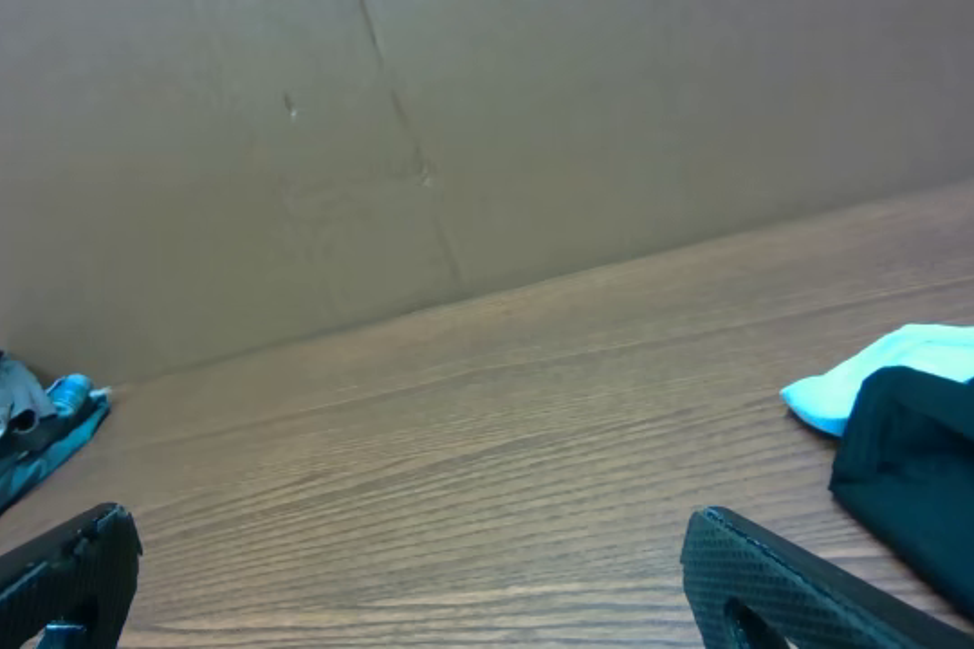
Operator: In this image, how far are the gripper's fingertips from the light blue garment near (942,350)? (in cm)
Robot: Distance is 38.0 centimeters.
